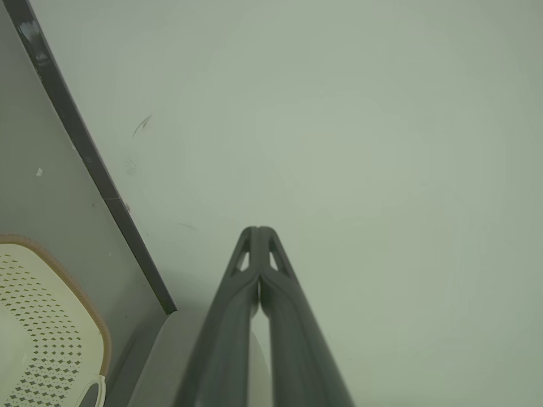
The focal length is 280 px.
The camera is separated from the black skirting at [87, 152] by 22.7 inches.
From where the picture was taken, the wall at [354, 141] is about 19.6 inches away.
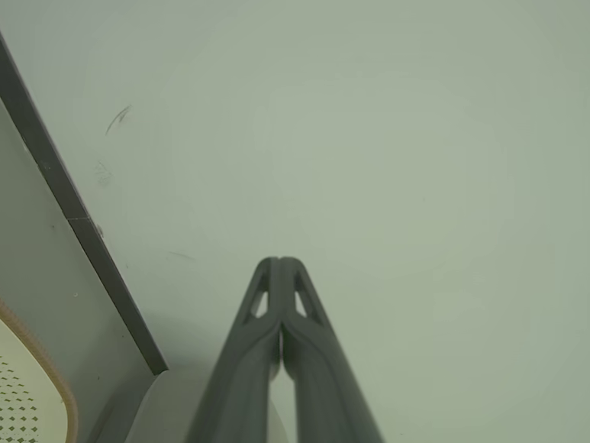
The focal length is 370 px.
The camera is separated from the spot at pixel [175, 115] by 20.6 inches.
From where the picture was taken, the spot at pixel [148, 21] is about 18.4 inches away.
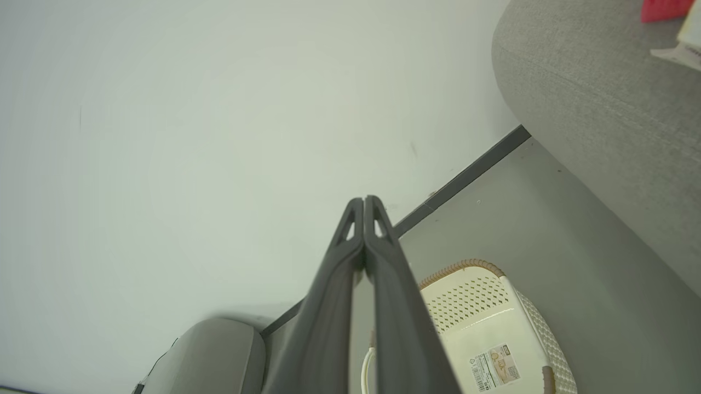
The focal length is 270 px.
The camera is separated from the spot at pixel [292, 305] by 29.3 inches.
